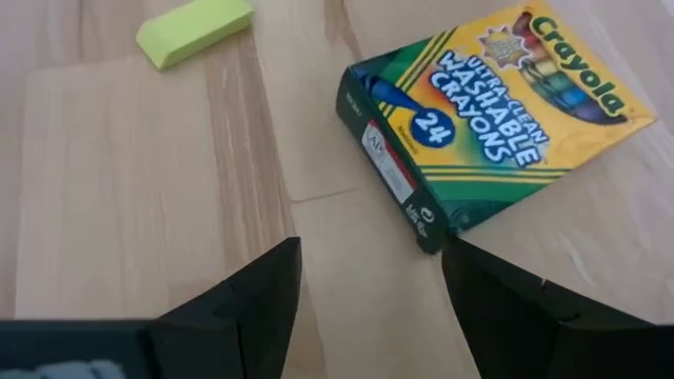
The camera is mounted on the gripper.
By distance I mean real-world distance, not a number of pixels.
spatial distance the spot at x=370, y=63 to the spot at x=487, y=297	0.090 m
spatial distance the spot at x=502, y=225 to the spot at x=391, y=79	0.075 m
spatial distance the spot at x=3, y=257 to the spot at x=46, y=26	0.101 m
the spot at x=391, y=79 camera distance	0.125 m
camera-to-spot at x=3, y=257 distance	0.115 m
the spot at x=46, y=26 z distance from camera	0.147 m
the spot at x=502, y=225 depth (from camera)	0.140 m
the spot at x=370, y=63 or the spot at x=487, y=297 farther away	the spot at x=370, y=63
